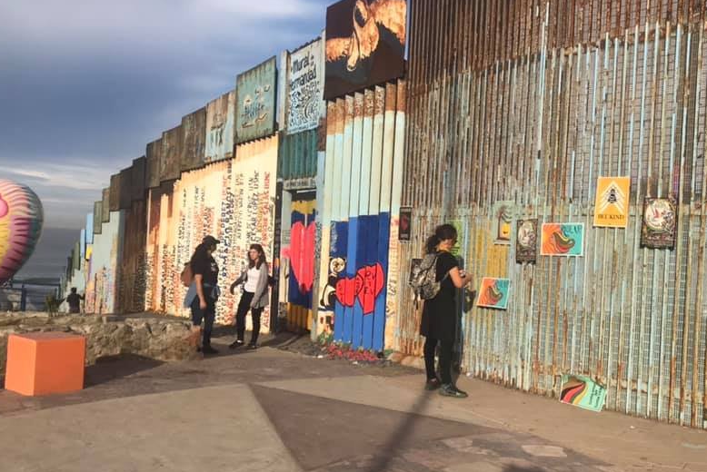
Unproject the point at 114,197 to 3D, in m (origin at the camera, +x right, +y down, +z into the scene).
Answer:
(-7.59, -1.24, 26.31)

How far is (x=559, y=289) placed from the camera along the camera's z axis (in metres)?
8.02

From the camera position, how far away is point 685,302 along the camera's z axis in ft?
22.2

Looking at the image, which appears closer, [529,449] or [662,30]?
[529,449]

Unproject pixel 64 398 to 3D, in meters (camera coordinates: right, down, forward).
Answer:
(-2.60, 1.45, 7.48)

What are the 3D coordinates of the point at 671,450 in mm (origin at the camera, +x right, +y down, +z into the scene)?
(2350, 1590, 5994)

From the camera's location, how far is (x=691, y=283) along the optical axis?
22.1ft

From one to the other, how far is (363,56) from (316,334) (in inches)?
167

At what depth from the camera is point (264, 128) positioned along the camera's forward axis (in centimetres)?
1554

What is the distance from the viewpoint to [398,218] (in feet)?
35.9

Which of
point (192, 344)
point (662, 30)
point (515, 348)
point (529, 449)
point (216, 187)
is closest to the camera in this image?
point (529, 449)

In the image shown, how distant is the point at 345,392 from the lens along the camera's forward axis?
8.18 meters

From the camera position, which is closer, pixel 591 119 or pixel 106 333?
pixel 591 119

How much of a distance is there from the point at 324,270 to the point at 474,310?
3.74m

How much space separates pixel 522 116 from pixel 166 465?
5.23 m

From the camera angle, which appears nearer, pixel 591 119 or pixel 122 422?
pixel 122 422

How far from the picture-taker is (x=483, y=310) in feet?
29.8

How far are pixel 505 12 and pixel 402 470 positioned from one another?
18.7 ft

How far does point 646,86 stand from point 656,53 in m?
0.30

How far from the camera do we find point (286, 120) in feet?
48.4

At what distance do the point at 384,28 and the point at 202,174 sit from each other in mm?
8712

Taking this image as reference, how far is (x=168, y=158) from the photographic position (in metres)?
21.7

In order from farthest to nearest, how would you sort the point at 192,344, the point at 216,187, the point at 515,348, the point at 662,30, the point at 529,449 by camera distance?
1. the point at 216,187
2. the point at 192,344
3. the point at 515,348
4. the point at 662,30
5. the point at 529,449
